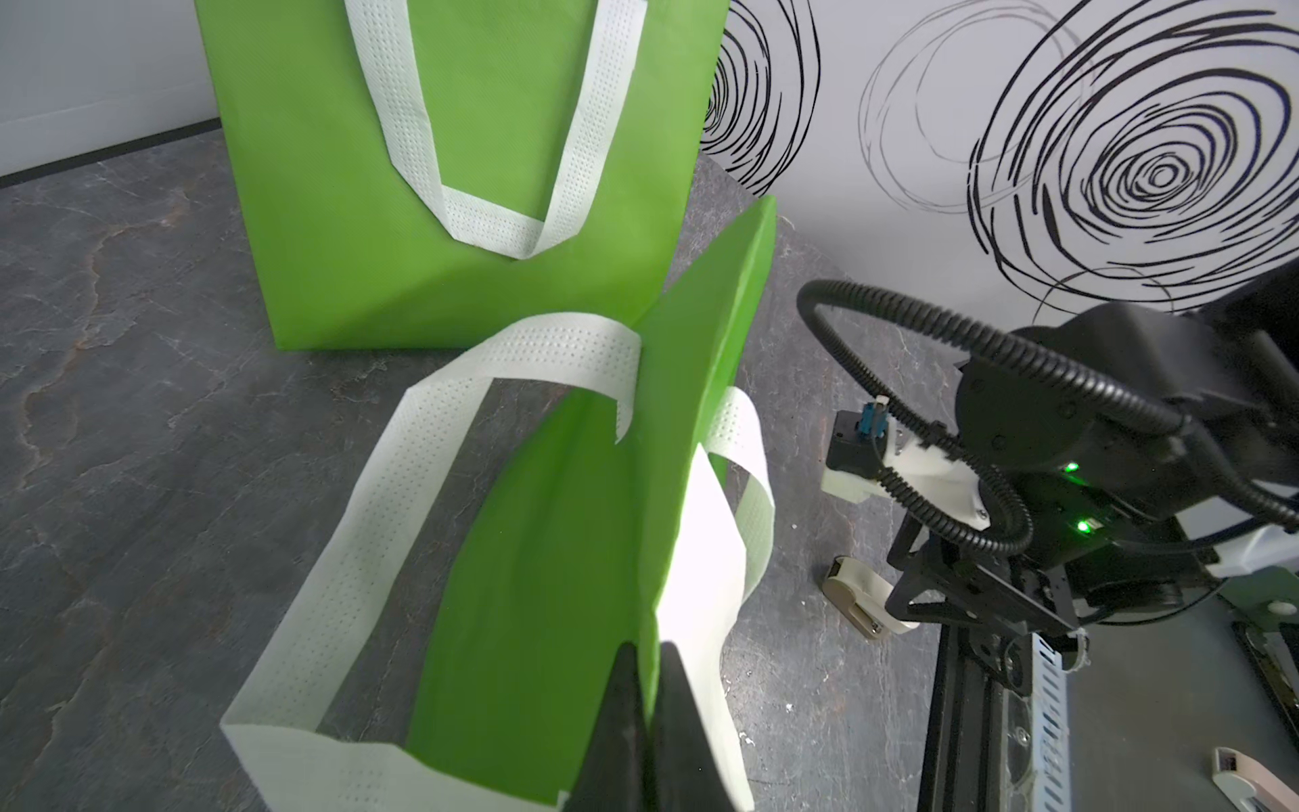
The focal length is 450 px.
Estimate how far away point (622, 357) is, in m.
0.140
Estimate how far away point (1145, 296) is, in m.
0.509
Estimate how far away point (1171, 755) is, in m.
0.428
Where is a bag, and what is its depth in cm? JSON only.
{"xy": [557, 94], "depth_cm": 24.2}
